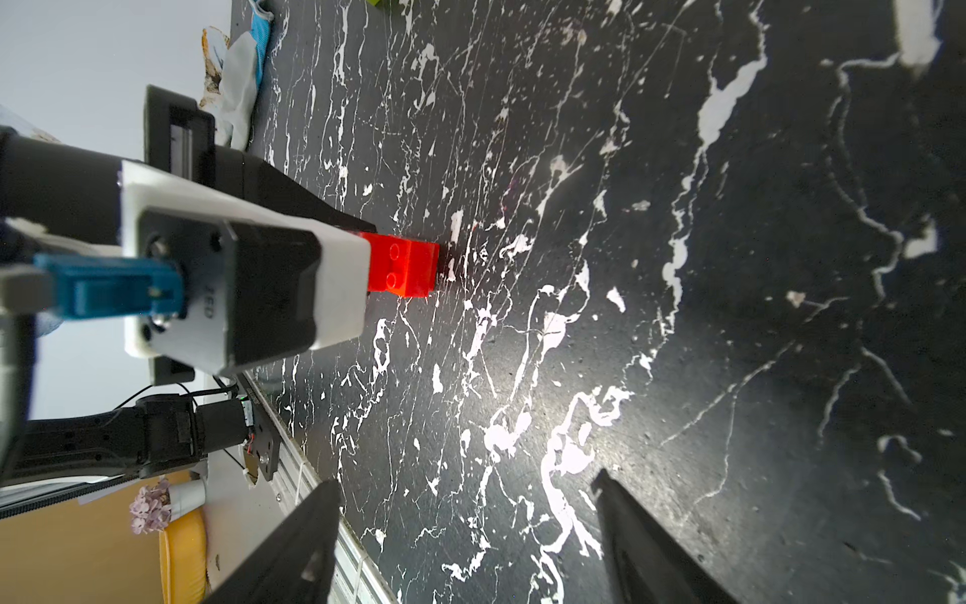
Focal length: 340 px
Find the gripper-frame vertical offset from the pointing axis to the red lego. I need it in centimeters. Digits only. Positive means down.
-2.1

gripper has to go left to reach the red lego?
Yes.

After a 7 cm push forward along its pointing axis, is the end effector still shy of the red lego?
Yes.

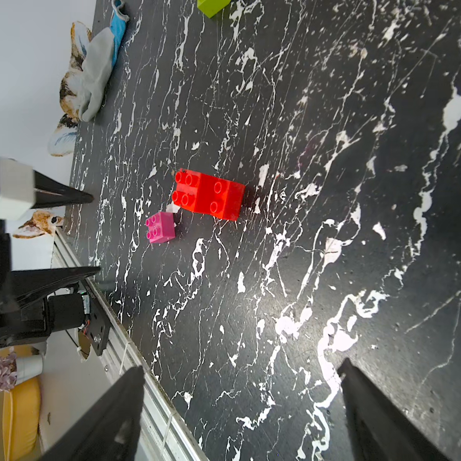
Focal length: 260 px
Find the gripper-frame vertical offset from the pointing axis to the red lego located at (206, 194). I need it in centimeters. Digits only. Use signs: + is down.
-1.6

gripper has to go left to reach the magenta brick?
Yes.

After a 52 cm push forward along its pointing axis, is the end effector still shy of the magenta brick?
No.

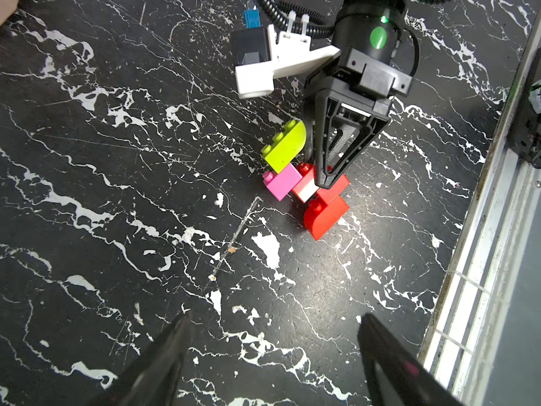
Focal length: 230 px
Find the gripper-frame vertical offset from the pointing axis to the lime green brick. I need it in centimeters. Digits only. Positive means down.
-2.6

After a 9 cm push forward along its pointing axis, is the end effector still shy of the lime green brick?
Yes.

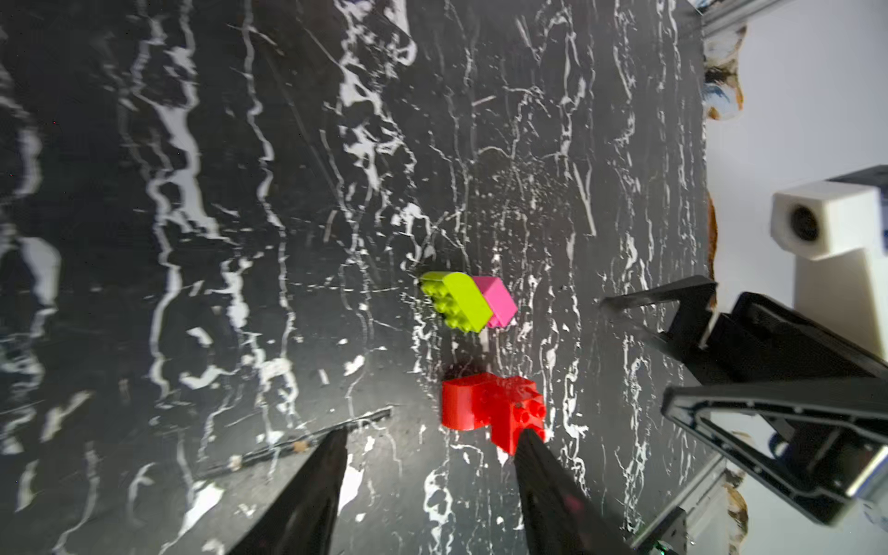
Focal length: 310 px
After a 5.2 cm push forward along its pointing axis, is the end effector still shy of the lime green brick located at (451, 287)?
Yes.

